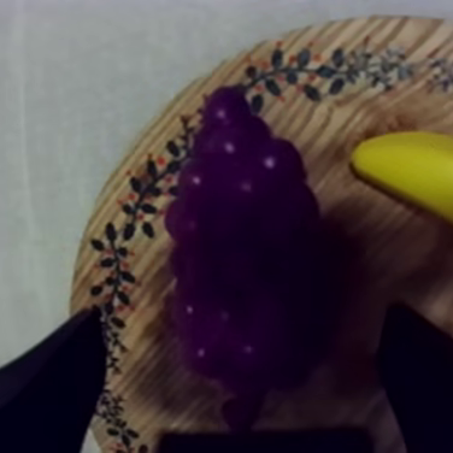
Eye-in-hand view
[INFO] board pixel: (428,69)
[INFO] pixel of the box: not visible
[INFO] width across the grapes at (242,247) (mm): 56
